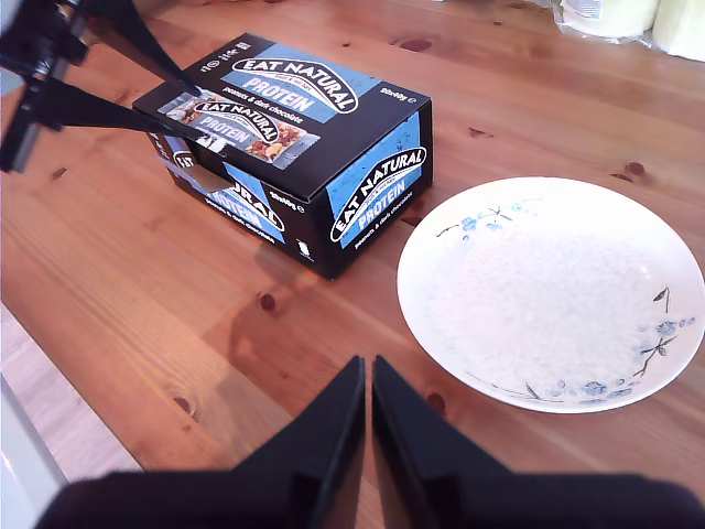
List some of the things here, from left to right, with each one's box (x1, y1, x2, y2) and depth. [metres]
- black protein bar box: [133, 33, 433, 279]; 0.362 m
- white floral plate: [398, 177, 705, 413]; 0.358 m

